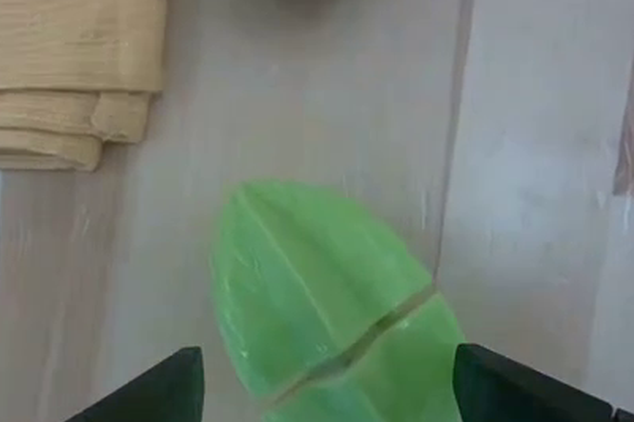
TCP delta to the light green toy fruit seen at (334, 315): 0 centimetres to the right / 1 centimetre up / 0 centimetres forward.
